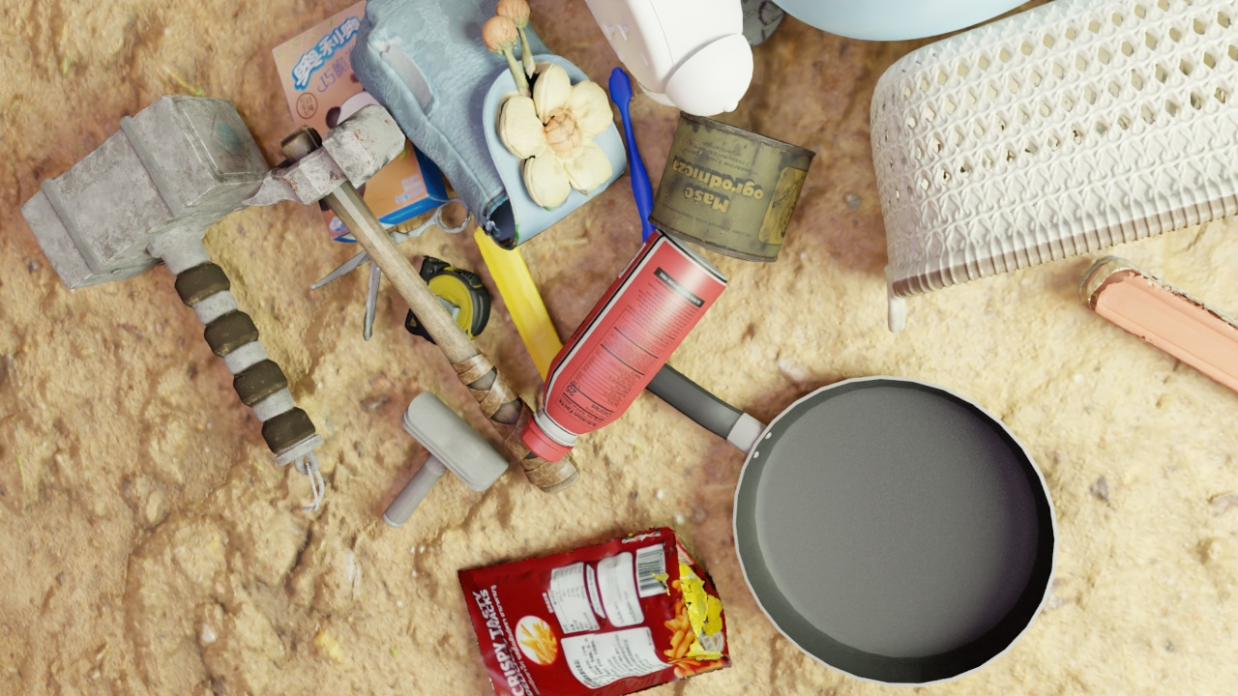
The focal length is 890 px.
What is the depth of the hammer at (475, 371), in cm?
62.9
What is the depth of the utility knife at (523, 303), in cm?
65.5
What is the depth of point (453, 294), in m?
0.65
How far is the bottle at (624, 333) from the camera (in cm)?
61.1
